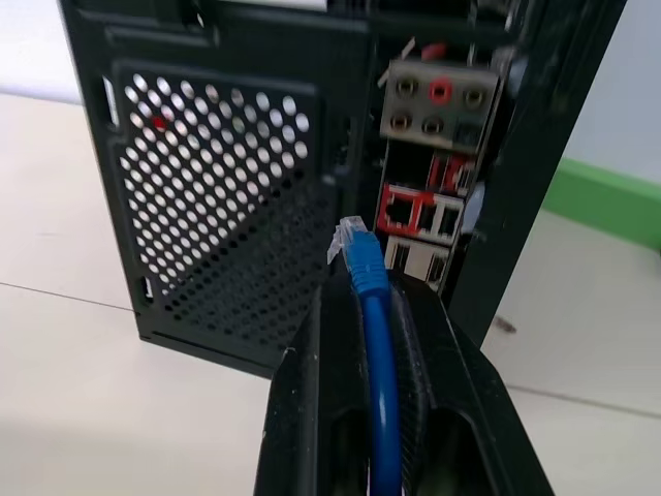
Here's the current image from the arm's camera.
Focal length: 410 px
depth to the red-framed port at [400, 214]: 6.6 in.
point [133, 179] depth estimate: 7.4 in.
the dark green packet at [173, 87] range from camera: Not found.
